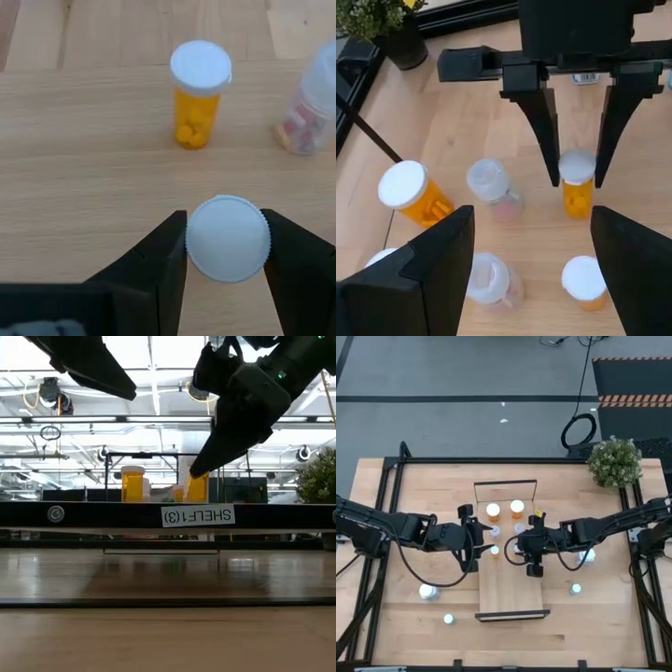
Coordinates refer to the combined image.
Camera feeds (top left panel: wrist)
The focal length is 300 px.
which one is more distant point (185, 89) or point (193, 259)
Reply in plain English.
Answer:
Point (185, 89) is farther.
Between point (302, 282) and the white cap at (227, 237), what's closest to the camera? Reply in plain English.
Answer:
Pretty sure it's point (302, 282).
What distance is point (230, 49) from the camera at (cm)? Reply in plain English.
Answer:
Maybe 27 centimeters.
I need to know which of point (316, 267) and point (204, 197) is farther from the camera. Reply in plain English.
Answer:
Looks like point (204, 197).
Guess how far point (310, 39) is from the lens. I need it in cm. Reply in plain English.
Answer:
Roughly 28 centimeters from the viewpoint.
Can you measure the white cap at (227, 237) to point (310, 39) (cm)? Reply in plain English.
Answer:
They're about 26 centimeters apart.
